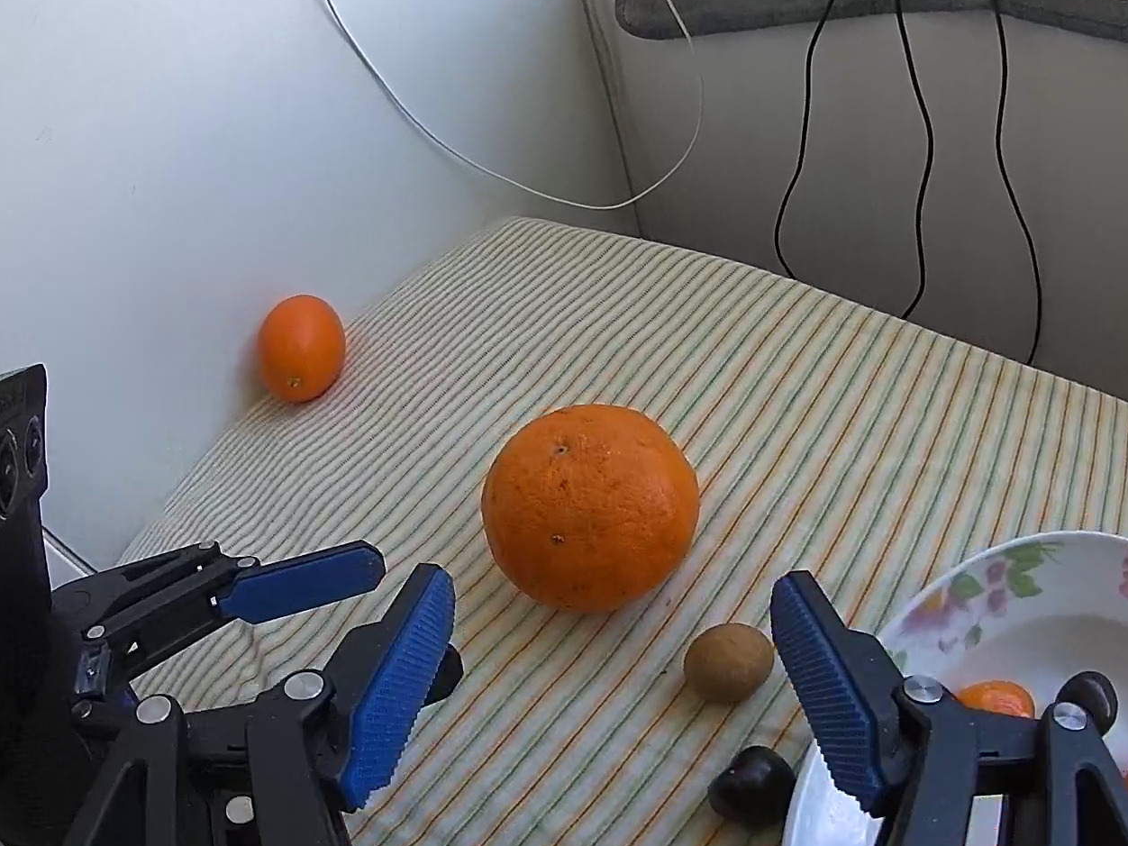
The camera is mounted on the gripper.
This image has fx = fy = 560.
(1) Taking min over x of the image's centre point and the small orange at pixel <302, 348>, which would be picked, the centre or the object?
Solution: the object
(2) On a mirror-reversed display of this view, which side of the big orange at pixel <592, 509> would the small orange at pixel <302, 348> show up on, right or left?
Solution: right
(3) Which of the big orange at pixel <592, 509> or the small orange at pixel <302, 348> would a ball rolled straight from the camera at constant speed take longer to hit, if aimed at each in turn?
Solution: the small orange
